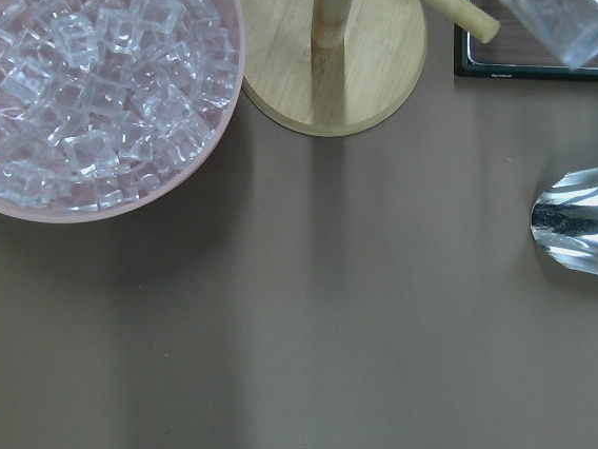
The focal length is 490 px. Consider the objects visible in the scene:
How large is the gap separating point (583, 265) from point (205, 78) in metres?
0.301

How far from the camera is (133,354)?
36.6 cm

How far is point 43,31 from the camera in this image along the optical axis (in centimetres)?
32.0

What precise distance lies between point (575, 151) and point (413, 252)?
15.2 cm

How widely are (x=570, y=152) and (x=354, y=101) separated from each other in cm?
17.6

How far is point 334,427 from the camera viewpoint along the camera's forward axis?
368 mm

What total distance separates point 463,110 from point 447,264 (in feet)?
0.396

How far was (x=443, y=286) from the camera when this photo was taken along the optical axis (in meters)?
0.373

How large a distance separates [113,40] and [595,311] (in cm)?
40.3

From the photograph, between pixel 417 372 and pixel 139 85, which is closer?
pixel 139 85

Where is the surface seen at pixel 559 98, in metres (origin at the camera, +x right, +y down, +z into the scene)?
(0.206, -0.099, 0.379)

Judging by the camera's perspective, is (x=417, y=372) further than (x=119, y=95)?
Yes

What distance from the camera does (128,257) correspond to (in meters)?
0.368

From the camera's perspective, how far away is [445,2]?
0.214 m

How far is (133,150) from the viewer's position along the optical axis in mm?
306

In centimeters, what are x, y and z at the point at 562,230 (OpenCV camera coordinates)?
(19.9, 0.4, 36.4)

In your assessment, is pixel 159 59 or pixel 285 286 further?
pixel 285 286

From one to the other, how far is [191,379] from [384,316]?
0.153m

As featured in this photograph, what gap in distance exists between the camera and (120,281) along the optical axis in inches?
14.48

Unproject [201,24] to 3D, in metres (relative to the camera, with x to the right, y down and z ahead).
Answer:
(-0.063, -0.129, 0.315)

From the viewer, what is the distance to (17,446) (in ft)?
1.189
